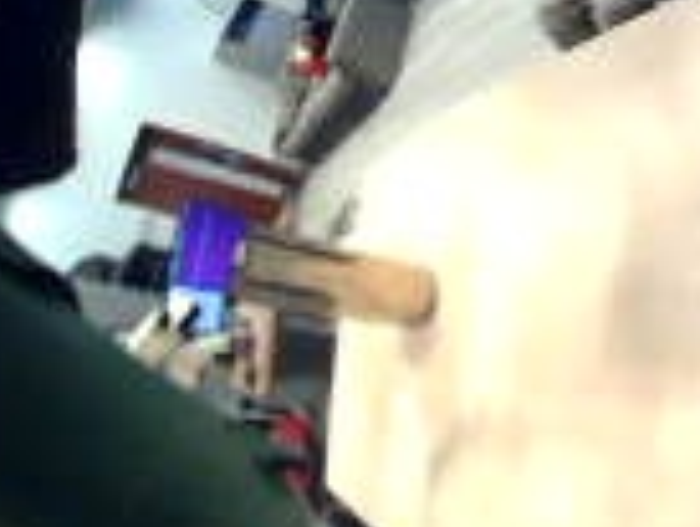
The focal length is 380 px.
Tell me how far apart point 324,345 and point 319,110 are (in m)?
1.917

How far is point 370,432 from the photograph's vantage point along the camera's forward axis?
0.690 metres

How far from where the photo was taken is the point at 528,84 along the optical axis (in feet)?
1.623

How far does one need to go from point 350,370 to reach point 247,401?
4.539 feet

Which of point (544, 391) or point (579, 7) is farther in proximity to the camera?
point (579, 7)

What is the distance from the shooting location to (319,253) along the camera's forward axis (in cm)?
53.7

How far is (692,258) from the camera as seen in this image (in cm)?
23.8

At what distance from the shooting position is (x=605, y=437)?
0.280m

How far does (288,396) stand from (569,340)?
239.0 centimetres

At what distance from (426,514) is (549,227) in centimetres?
44.8

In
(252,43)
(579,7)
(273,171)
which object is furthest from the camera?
(273,171)

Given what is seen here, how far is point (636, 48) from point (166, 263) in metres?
3.460

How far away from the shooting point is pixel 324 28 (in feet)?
9.759

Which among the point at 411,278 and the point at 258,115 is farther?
the point at 258,115

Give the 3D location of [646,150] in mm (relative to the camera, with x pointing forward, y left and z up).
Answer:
(300, -289, 122)

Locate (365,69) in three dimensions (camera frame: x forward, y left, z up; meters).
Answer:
(2.669, -0.041, 1.395)

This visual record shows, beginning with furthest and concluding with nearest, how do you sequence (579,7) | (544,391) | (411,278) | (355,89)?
1. (355,89)
2. (579,7)
3. (411,278)
4. (544,391)

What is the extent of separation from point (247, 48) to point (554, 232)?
4028 millimetres

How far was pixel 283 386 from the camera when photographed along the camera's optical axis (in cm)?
250.6

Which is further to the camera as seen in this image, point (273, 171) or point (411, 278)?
point (273, 171)

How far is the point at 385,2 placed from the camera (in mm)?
2761

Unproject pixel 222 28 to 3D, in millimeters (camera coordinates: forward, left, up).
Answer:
(3875, 1529, 2459)

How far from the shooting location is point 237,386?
185.0cm
